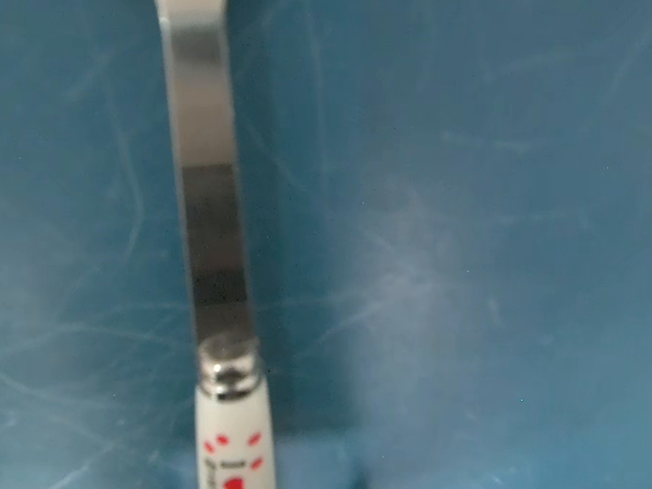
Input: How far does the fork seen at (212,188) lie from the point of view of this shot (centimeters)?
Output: roughly 5.3 centimeters
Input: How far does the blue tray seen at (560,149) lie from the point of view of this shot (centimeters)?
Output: roughly 6.2 centimeters
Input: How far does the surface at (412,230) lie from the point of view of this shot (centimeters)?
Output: roughly 6.4 centimeters
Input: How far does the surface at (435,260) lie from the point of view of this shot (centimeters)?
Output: roughly 6.7 centimeters
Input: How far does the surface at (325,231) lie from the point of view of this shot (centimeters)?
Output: roughly 6.1 centimeters
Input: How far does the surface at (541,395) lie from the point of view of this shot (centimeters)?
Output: roughly 8.4 centimeters
